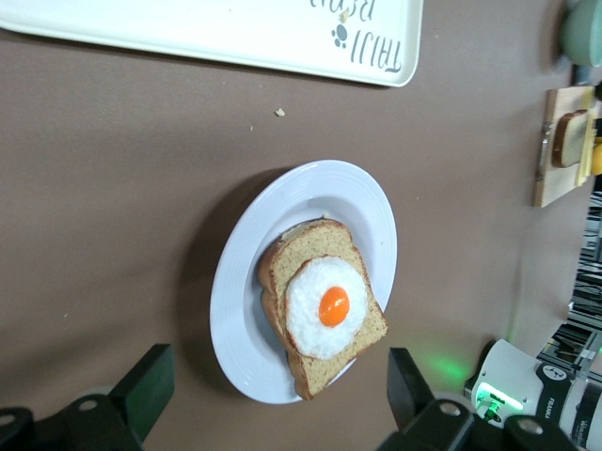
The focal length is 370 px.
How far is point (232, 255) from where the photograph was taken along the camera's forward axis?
0.257 metres

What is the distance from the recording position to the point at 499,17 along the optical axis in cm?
51.1

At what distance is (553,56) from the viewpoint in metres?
0.681

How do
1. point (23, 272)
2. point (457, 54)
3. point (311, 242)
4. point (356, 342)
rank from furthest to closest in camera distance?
point (457, 54) → point (356, 342) → point (311, 242) → point (23, 272)

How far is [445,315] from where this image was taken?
58.3 centimetres

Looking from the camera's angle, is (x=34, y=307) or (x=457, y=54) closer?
(x=34, y=307)

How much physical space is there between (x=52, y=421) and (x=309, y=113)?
0.277m

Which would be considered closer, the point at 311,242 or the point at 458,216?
the point at 311,242

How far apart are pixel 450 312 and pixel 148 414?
1.828ft

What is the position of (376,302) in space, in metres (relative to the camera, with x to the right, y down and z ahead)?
(0.073, 0.073, 0.367)

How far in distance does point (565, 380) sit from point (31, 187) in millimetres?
830

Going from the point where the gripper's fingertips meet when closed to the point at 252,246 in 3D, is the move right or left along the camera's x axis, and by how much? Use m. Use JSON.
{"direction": "left", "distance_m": 0.028}

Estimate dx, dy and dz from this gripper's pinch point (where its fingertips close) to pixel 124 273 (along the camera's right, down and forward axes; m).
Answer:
(-0.109, -0.033, 0.078)

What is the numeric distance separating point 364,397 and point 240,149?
1.190ft

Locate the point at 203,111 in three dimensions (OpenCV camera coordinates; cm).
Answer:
(-7.1, -8.3, 25.6)

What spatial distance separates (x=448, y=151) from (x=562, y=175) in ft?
1.660

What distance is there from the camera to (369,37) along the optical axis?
34.5cm

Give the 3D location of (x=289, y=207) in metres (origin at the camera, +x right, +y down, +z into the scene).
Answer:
(-0.012, -0.018, 0.288)

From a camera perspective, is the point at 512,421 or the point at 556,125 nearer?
the point at 512,421

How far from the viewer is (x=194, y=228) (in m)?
0.269

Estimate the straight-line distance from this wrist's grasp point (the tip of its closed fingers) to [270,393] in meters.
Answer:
0.163

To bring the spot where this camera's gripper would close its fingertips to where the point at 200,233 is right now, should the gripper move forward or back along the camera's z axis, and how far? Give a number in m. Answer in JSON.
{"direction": "forward", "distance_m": 0.109}

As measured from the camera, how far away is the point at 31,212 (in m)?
0.202

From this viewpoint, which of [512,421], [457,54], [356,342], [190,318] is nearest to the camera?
[512,421]

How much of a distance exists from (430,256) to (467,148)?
16.4 centimetres

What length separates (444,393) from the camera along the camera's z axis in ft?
2.123

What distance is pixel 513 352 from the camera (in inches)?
28.84
